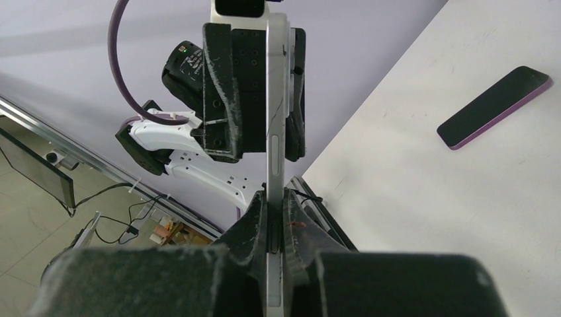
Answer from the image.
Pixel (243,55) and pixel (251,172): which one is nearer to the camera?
pixel (243,55)
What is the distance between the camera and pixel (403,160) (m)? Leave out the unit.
0.522
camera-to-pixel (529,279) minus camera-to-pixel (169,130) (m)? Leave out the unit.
-0.173
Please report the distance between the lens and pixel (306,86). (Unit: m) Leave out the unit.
0.834
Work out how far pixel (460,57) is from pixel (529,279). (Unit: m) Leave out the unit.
0.467
